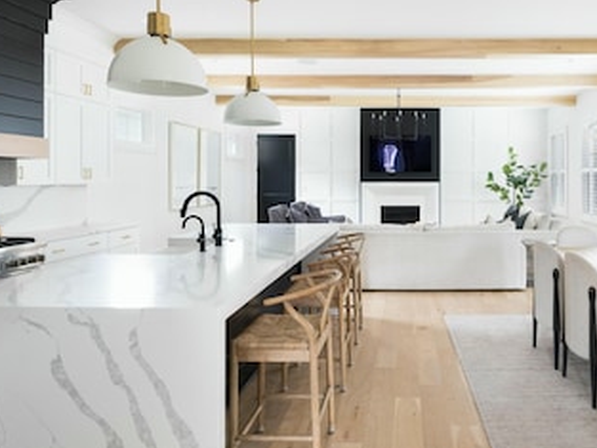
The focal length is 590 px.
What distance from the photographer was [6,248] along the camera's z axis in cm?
430

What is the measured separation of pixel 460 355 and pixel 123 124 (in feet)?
14.5

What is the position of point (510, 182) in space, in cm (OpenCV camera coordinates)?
(381, -76, 1005)

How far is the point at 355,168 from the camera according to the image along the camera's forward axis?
440 inches

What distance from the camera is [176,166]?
7.90 meters

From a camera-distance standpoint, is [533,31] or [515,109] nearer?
[533,31]

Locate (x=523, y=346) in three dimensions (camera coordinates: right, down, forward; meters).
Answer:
(1.70, 0.92, 4.17)

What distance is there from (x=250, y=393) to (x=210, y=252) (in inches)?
37.7

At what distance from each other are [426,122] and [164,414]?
967 centimetres

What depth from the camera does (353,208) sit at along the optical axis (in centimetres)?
1117

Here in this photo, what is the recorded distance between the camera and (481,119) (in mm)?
10815

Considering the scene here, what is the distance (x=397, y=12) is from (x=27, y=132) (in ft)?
9.86

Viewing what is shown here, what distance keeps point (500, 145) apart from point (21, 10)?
27.4 feet

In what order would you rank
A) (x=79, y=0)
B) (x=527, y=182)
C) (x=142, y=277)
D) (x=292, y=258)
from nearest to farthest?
(x=142, y=277) → (x=292, y=258) → (x=79, y=0) → (x=527, y=182)

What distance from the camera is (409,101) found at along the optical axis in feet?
31.8

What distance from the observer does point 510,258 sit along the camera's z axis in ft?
21.0

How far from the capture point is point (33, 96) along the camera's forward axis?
485cm

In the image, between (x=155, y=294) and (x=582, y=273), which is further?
(x=582, y=273)

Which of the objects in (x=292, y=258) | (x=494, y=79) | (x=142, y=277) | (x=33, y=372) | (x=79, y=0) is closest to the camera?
(x=33, y=372)

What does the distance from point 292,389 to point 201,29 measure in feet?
11.9

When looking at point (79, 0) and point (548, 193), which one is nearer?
point (79, 0)

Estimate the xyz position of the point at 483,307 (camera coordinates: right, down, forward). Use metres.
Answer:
(1.86, 0.84, 5.61)

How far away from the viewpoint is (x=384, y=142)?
1094 cm
